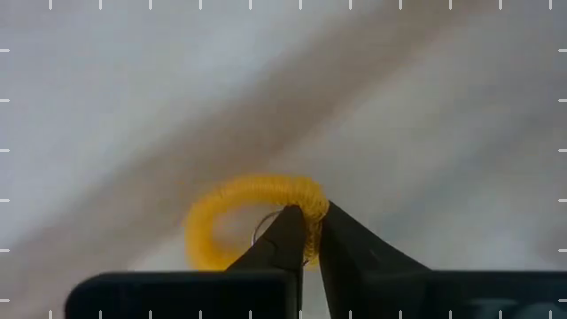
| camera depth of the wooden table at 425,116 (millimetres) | 113 |
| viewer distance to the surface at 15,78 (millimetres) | 98 |
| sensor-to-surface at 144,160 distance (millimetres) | 106 |
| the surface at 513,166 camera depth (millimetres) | 120 |
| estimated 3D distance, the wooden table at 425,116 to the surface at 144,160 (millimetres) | 109 |
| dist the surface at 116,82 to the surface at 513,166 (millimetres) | 160 |
